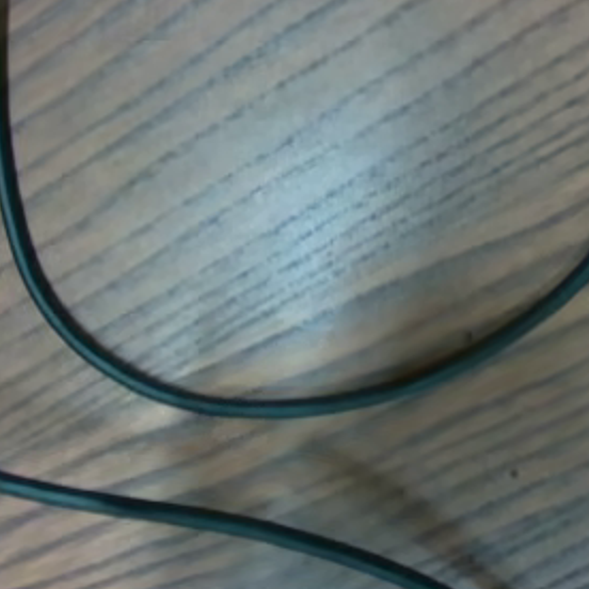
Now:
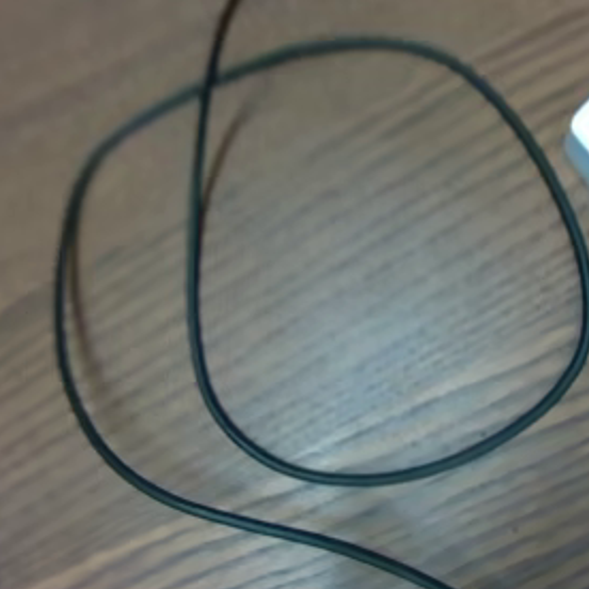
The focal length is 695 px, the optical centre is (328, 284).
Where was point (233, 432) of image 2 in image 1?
[80, 342]
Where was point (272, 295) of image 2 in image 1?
[129, 116]
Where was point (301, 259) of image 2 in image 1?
[175, 53]
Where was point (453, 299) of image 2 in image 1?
[426, 120]
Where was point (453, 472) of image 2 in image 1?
[422, 393]
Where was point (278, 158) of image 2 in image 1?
out of view
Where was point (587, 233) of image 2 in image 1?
out of view
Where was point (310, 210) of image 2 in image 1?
out of view
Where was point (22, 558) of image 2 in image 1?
out of view
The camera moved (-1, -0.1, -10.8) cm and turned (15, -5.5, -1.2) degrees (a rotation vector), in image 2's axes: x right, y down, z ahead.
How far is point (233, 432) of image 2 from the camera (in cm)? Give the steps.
Same point in image 1: (80, 342)
Lens distortion: small
Without the rotation = (80, 342) rotated by (-15, 5.5, 1.2) degrees = (138, 524)
Shift in x = 138 - 233 = -95 px
Pixels from centre = 138 - 328 = -190 px
Depth = (focal length * move right - pixels from centre * move ahead) / shift = (695 * (-1) - (-190) * (-10.8)) / (-95) = (-695 - 2052) / (-95) = -2747 / (-95) = 28.9 cm
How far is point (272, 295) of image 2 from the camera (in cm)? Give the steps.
Same point in image 1: (129, 116)
Lens distortion: small
Without the rotation = (129, 116) rotated by (-15, 5.5, 1.2) degrees = (206, 300)
Shift in x = 206 - 272 = -66 px
Pixels from centre = 206 - 328 = -122 px
Depth = (focal length * move right - pixels from centre * move ahead) / shift = (695 * (-1) - (-122) * (-10.8)) / (-66) = (-695 - 1317.6) / (-66) = -2012.6 / (-66) = 30.5 cm
